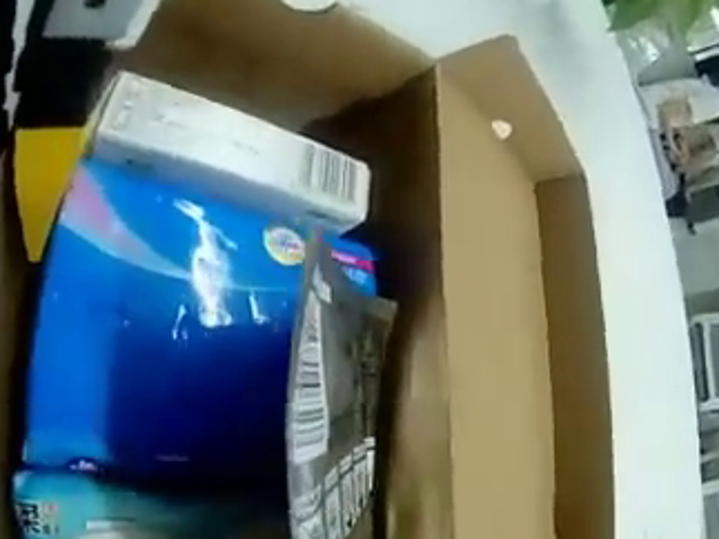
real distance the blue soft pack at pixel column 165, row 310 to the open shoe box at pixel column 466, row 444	12.0 cm
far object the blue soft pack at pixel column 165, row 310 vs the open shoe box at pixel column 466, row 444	the open shoe box
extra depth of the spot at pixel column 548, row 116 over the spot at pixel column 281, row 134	7.9 cm
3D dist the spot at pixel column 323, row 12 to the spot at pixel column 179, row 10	6.3 cm
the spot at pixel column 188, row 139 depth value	15.6 cm
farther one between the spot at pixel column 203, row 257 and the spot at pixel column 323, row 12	the spot at pixel column 323, row 12
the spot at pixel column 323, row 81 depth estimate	22.4 cm
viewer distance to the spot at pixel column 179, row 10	17.0 cm
